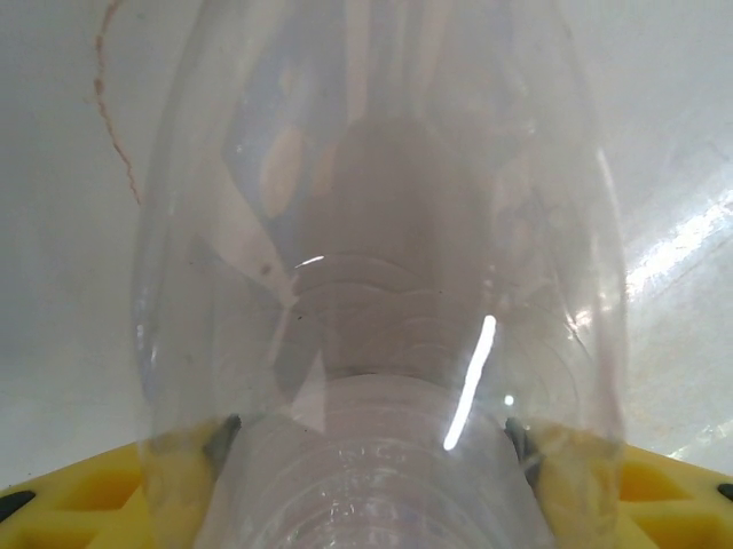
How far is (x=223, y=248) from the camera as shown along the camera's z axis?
0.097m

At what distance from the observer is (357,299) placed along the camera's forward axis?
3.86 inches

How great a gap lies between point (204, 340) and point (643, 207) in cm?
9.7

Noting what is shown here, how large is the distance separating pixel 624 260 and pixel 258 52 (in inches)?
3.18

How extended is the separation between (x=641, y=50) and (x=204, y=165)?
8.2cm

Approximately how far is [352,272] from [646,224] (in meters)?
0.058

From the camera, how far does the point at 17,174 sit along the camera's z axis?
0.096 metres

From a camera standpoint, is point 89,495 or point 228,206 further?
point 228,206

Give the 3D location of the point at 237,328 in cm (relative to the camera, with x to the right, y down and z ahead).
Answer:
(-3.0, 1.3, 10.4)

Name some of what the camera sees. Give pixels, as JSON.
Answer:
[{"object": "clear bottle", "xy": [379, 287]}]

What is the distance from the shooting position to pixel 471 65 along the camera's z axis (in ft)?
0.256

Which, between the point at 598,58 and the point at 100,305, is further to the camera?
the point at 100,305

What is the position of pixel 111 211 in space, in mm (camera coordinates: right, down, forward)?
(-55, -14, 97)

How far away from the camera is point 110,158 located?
0.092 meters

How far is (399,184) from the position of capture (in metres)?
0.089

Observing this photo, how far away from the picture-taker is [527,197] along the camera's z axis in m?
0.086

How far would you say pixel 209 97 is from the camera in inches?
3.37
